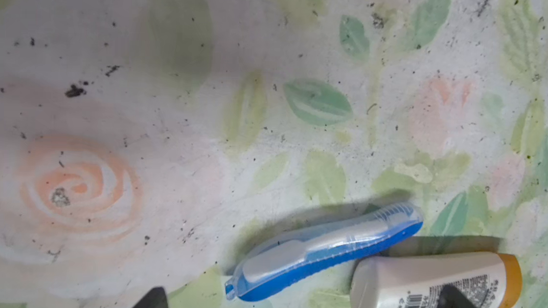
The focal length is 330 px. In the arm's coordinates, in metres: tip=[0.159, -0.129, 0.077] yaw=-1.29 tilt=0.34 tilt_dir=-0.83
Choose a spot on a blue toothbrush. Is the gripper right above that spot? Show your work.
Blue toothbrush: at (325, 249)
Going straight down, the gripper lands at: (263, 186)
Offset right in the picture ≈ 0.028 m
Offset up in the picture ≈ -0.030 m
Picture right, in the arm's axes = (cos(yaw), sin(yaw)) = (cos(-1.29), sin(-1.29)) = (0.277, -0.961)
Picture up, in the arm's axes = (-sin(yaw), cos(yaw)) = (0.961, 0.277)
Move = offset right * picture right + offset up * picture up = 0.028 * (0.277, -0.961) + (-0.030) * (0.961, 0.277) = (-0.021, -0.035) m
Goal = tip + move = (0.159, -0.129) + (-0.021, -0.035) = (0.138, -0.164) m
Length of the move = sqrt((-0.021)^2 + (-0.035)^2) = 0.041 m
Lined up (within 0.02 m)? 0.041 >= 0.02, so no
